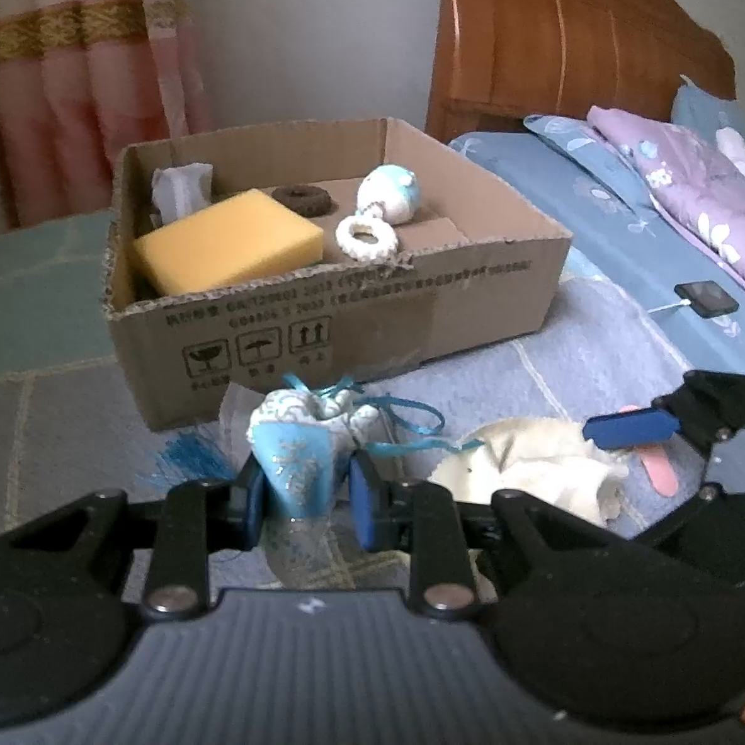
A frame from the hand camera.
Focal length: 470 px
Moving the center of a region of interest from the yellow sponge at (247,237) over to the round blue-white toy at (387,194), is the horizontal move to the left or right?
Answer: Right.
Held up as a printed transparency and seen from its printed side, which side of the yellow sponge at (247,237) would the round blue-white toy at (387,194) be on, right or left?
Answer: Right.
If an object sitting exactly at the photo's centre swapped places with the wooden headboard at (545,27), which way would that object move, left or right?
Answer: Right.
